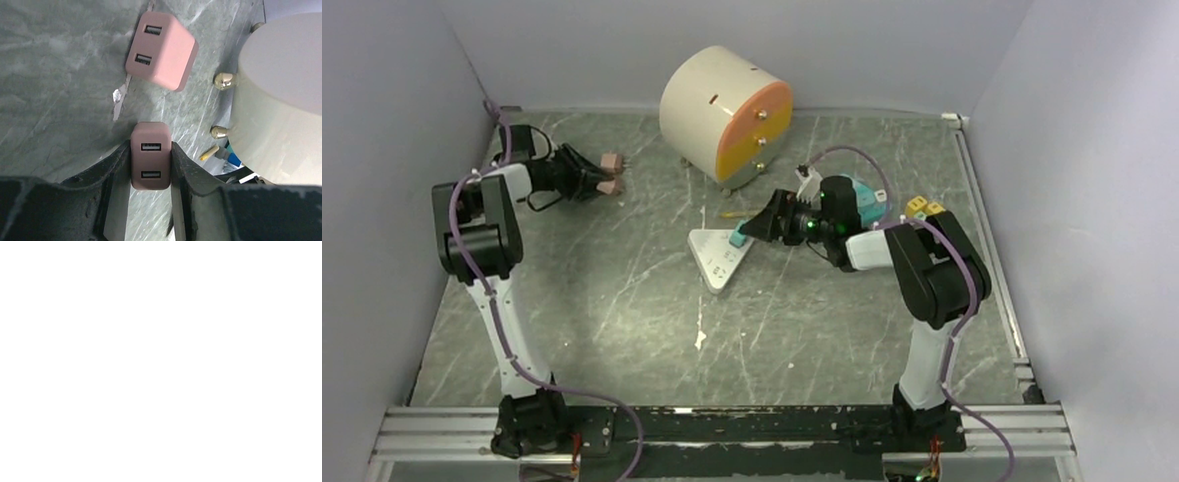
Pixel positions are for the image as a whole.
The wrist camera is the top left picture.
My fingers vs the pink charger @ (150, 163): how far apart, left to right (cm)? Use signs: + is right. -0.8
